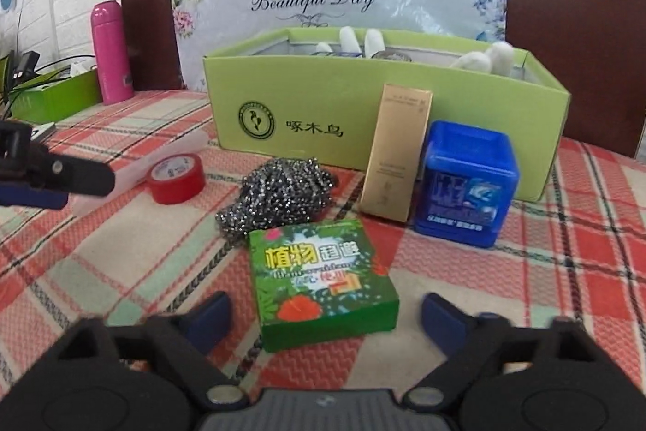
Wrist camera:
- I need to know which of the green flat box @ column 322, row 281 and the gold carton @ column 396, row 152 is farther from the camera.
= gold carton
- Which is further into the scene, the blue tub @ column 465, row 188 or the light green open box @ column 324, row 108?
= light green open box
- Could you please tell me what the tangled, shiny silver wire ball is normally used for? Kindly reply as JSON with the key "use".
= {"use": "scrubbing pots and pans"}
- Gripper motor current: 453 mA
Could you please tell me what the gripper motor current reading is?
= The gripper motor current is 453 mA.
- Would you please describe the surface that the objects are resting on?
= A table with a plaid cloth
- Which one is closer up, the red tape roll @ column 175, row 178 or the steel scourer @ column 278, row 195?
= steel scourer
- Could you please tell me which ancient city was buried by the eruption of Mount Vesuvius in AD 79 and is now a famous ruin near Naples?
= Pompeii
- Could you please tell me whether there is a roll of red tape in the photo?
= Yes, there is.
- Check whether the green flat box @ column 322, row 281 measures more than 1in from side to side. (yes/no)
= Yes
